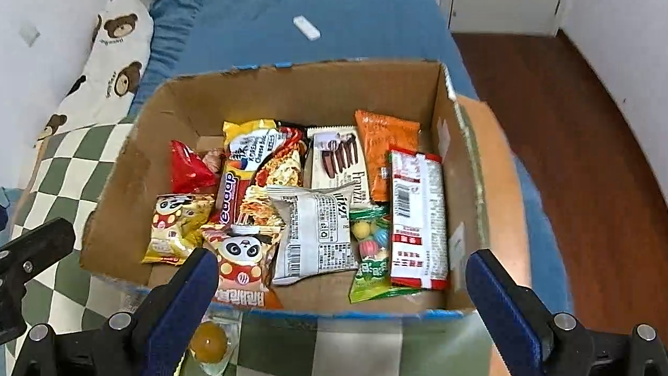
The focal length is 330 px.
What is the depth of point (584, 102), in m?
1.451
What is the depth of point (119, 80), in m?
1.026
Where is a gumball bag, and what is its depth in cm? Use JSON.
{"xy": [373, 251], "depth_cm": 28.4}
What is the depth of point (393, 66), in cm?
33.2
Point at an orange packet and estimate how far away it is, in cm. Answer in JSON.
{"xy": [386, 151], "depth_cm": 33.4}
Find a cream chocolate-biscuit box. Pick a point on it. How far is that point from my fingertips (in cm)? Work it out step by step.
Where the fingertips would meet: at (343, 250), depth ≈ 12.9 cm
Cream chocolate-biscuit box: at (337, 164), depth ≈ 34.6 cm
Forward = object depth − fingertip depth = 34.6 − 12.9 = 21.7 cm
Right of the fingertips ≈ -0.5 cm
Down from the fingertips ≈ -3.1 cm
Distance = √(forward² + right² + down²) = √(21.7² + (-0.5)² + (-3.1)²) = 21.9 cm
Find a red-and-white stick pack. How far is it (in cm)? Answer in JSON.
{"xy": [417, 219], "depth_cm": 28.4}
